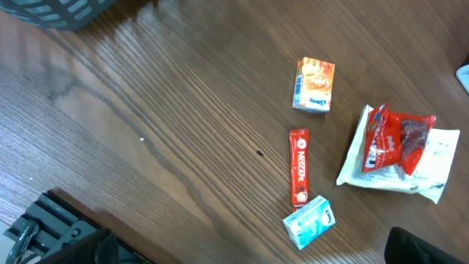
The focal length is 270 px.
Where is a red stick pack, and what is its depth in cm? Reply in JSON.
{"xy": [299, 135], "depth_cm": 41.3}
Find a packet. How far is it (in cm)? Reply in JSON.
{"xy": [313, 89], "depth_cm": 39.7}
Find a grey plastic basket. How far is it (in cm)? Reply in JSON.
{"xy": [63, 13], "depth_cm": 26.8}
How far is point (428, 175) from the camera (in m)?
0.444
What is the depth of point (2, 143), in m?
0.314
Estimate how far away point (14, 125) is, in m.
0.316
